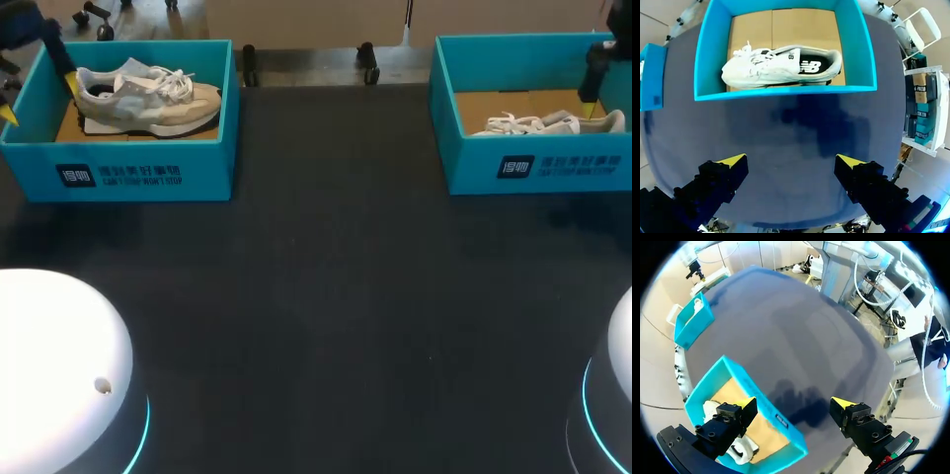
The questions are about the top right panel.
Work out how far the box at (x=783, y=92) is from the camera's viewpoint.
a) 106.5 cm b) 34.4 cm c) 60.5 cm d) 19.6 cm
d) 19.6 cm
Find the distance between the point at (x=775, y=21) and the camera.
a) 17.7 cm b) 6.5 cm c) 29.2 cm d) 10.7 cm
c) 29.2 cm
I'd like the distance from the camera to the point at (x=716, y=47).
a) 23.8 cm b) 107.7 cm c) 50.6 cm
a) 23.8 cm
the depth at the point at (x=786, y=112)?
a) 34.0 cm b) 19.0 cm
a) 34.0 cm
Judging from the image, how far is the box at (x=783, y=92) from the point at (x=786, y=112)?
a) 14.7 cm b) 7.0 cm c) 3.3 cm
a) 14.7 cm
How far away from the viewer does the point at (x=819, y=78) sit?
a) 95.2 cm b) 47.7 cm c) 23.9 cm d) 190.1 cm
c) 23.9 cm
